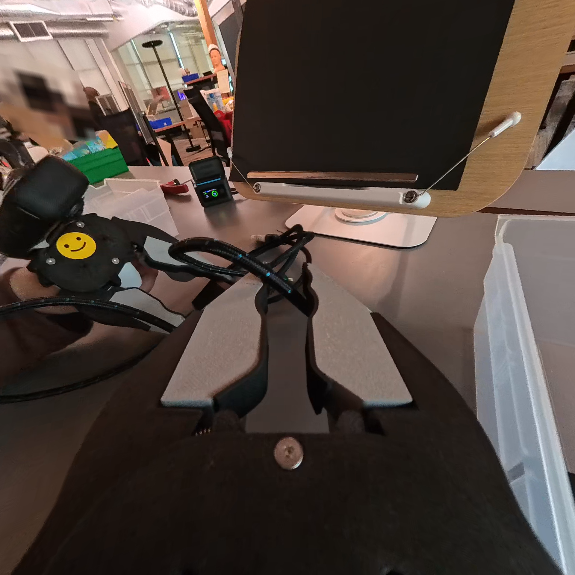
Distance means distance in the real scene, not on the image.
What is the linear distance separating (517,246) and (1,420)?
1.533 feet

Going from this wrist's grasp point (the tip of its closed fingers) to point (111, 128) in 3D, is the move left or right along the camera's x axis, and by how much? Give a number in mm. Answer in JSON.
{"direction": "left", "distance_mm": 1406}

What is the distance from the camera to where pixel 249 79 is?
31.6cm

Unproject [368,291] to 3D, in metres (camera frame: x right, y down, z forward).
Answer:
(0.093, 0.004, 0.276)

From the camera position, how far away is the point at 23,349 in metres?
0.237

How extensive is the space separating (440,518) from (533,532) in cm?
1.8

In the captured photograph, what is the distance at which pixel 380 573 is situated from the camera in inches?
1.44

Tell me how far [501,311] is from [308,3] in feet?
1.216

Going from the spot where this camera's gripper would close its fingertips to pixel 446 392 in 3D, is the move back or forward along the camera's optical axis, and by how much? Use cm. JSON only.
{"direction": "back", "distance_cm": 8.7}

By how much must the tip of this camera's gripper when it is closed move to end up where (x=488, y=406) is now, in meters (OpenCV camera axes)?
(0.131, 0.091, 0.003)

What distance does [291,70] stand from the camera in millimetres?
285

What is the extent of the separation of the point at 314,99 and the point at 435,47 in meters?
0.117

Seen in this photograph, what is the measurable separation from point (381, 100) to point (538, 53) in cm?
11.1

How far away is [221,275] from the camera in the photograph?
0.878 ft

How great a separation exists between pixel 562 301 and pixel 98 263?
1.200 feet

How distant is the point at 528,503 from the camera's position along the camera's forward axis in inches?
3.20

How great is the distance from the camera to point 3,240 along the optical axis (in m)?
0.166

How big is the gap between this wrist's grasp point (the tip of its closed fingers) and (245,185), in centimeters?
24.6

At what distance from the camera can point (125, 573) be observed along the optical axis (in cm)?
3.6

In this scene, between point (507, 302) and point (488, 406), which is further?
point (488, 406)

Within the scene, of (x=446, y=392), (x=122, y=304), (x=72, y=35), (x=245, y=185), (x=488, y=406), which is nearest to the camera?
(x=446, y=392)

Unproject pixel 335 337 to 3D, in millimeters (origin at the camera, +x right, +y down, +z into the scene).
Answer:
(17, 17, 83)

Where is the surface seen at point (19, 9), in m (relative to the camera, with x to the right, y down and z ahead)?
(-4.581, -4.755, 4.121)

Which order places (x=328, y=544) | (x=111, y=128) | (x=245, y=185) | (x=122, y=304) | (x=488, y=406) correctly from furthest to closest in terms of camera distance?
(x=111, y=128) > (x=245, y=185) > (x=122, y=304) > (x=488, y=406) > (x=328, y=544)

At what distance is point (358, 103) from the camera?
248 mm

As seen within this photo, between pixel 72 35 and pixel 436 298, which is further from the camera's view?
pixel 72 35
